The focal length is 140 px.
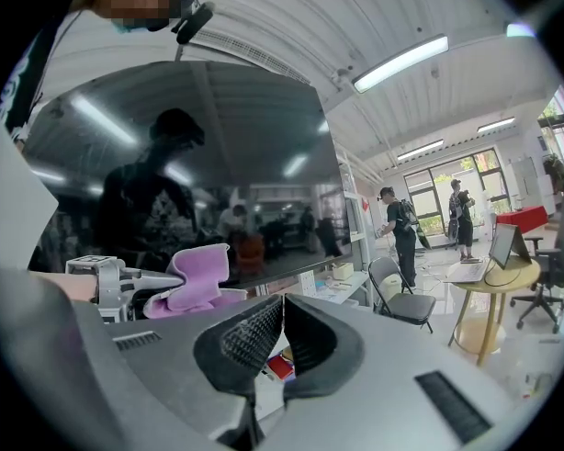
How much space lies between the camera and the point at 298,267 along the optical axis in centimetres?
32.4

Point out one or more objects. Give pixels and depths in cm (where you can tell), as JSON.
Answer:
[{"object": "screen", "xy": [197, 163]}, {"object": "cloth", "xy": [190, 281], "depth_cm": 20.6}]

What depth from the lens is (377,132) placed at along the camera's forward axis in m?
2.257

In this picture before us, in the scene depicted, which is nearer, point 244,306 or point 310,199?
point 244,306

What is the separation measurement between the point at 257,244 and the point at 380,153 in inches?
156.94

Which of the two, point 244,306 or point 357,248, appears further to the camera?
point 357,248

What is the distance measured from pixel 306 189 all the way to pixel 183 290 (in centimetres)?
35.1

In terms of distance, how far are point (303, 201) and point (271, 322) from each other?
0.307 meters

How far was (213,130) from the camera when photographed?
0.270 metres

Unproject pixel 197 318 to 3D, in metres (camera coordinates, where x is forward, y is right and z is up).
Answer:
(0.062, -0.047, -0.051)

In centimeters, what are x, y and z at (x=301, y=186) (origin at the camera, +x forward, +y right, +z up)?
(36.1, 5.2, 10.2)

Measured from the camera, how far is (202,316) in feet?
0.211

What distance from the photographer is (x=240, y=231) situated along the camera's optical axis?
0.909 ft

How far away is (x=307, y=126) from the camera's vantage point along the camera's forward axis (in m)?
0.403

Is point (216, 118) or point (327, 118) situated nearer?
point (216, 118)

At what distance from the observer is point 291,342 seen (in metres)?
0.088

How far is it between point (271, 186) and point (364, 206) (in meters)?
1.810

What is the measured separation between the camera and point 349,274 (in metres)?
1.344
